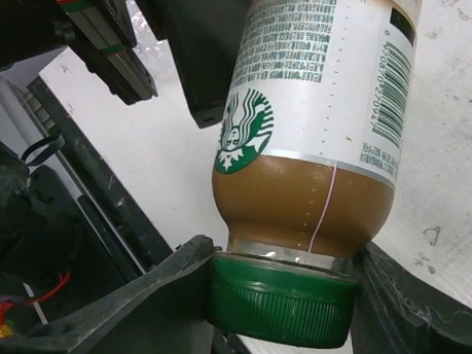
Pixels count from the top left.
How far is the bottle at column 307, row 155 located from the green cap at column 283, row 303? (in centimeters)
Somewhere around 3.5 cm.
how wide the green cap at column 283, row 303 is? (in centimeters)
Something like 1.8 cm.
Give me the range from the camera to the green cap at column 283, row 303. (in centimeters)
It's 10.4 cm away.
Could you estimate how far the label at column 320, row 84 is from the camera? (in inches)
4.2 in.
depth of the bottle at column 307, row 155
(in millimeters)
Close to 104 mm.
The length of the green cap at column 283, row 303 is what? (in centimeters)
I'd guess 3.6 cm.
